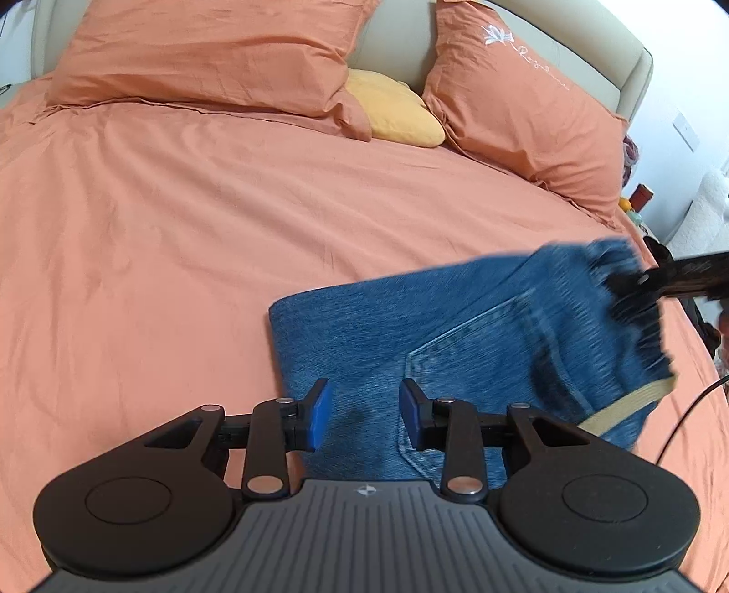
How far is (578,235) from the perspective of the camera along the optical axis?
0.59 meters

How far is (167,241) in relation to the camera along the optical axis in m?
0.29

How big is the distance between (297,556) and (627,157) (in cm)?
153.6

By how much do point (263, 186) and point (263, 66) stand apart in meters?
0.27

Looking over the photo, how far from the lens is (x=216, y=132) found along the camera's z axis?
43.0 cm

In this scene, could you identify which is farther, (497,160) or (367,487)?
(497,160)

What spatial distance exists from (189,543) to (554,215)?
74.5cm

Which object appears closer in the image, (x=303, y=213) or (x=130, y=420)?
(x=130, y=420)

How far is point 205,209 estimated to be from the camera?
0.33m

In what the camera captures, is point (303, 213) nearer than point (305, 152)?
Yes

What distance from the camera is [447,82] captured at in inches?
23.61

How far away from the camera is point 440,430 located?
9.5 cm

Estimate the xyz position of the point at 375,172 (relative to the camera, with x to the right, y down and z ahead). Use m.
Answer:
(0.015, -0.194, 0.470)

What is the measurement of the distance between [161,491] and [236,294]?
23.1cm

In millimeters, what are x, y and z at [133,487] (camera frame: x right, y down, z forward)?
(-48, 38, 50)

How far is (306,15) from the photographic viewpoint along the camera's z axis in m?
0.42

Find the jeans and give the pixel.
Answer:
[410, 329]

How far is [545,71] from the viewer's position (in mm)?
574

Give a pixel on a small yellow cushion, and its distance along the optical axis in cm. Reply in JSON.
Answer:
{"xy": [397, 110], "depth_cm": 57.0}
